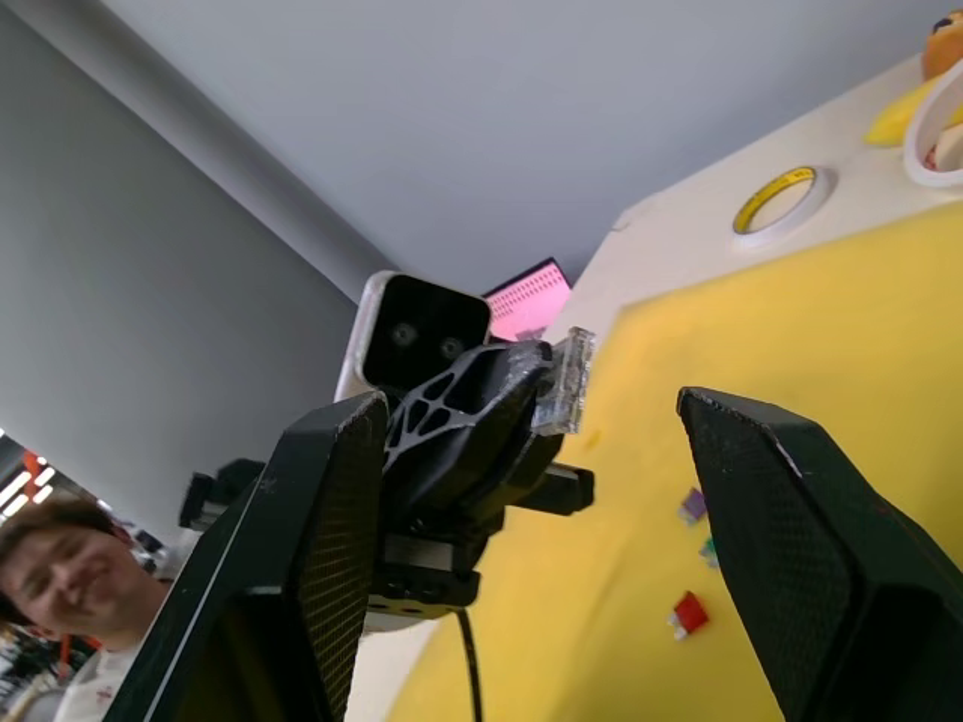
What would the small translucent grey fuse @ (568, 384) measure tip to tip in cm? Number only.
2.0
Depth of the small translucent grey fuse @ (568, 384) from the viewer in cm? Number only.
10.8
